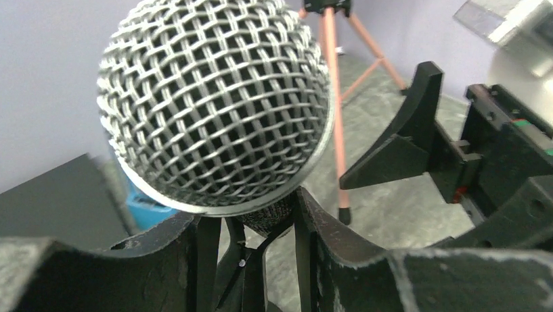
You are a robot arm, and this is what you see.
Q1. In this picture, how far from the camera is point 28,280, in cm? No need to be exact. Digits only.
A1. 3

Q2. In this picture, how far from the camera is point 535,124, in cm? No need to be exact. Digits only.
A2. 16

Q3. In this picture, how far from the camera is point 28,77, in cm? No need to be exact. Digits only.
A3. 45

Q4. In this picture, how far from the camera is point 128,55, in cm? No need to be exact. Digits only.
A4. 8

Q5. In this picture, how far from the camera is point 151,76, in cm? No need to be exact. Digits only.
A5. 7

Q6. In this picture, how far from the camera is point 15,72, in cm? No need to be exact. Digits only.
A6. 44

